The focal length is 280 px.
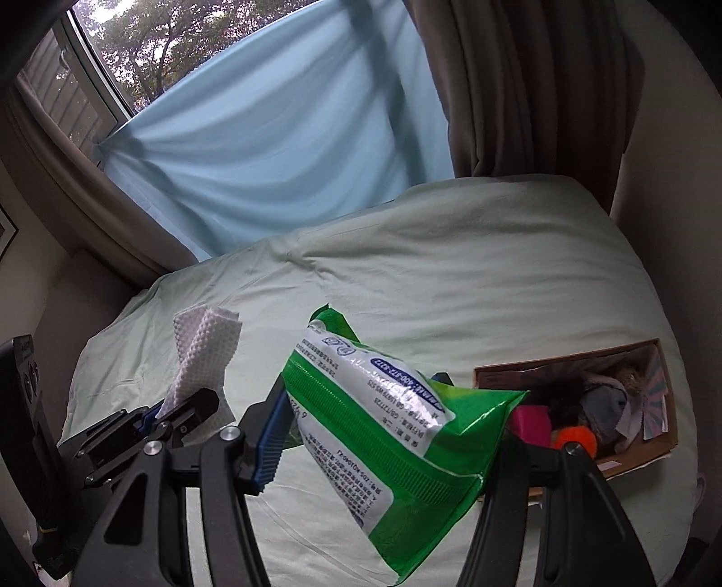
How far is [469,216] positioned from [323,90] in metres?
0.523

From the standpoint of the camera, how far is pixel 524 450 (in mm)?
65

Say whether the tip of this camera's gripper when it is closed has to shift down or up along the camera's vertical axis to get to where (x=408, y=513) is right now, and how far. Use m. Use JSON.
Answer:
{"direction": "down", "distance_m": 0.026}

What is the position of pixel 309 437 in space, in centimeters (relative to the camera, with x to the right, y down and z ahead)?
(-2.0, 4.9, 9.5)

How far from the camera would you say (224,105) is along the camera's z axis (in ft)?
1.910

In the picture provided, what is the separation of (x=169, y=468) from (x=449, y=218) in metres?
0.578

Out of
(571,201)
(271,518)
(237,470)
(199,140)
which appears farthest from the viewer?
(199,140)

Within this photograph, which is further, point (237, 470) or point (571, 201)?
point (571, 201)

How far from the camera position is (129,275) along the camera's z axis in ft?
2.874

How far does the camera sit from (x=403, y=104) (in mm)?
614

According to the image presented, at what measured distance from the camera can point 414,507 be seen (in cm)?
6.5

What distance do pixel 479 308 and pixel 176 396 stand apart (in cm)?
44.1

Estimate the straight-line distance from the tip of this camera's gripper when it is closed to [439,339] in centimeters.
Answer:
33.6

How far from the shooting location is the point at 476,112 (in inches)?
17.51

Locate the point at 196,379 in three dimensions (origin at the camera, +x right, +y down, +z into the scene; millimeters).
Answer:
(-103, 46, 148)

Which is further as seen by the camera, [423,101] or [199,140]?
[199,140]

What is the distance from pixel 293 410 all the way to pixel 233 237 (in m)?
1.080

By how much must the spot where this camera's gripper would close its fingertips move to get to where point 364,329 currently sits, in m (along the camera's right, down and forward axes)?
(0.004, 0.004, 0.372)

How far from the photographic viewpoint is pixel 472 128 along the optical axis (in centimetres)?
48.7

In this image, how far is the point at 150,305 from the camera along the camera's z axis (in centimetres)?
84.3

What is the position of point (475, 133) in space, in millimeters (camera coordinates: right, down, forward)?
(254, -385, 490)

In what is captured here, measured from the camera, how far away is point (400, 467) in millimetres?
70

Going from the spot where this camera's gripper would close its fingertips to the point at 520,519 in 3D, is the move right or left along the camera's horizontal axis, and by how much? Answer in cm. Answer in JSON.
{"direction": "right", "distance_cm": 3.6}

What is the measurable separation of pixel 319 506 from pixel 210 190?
99.5 centimetres

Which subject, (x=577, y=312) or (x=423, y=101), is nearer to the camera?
(x=577, y=312)

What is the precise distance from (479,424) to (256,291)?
0.674 meters

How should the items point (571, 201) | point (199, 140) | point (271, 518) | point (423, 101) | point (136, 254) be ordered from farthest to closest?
1. point (136, 254)
2. point (199, 140)
3. point (423, 101)
4. point (571, 201)
5. point (271, 518)
